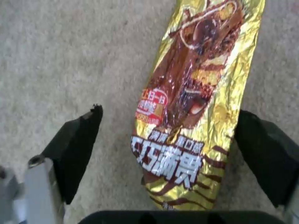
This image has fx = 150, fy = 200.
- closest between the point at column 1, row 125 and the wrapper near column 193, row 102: the wrapper near column 193, row 102
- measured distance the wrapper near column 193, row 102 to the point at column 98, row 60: 9.2 cm
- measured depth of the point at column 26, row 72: 15.7 cm
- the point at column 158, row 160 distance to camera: 9.4 cm
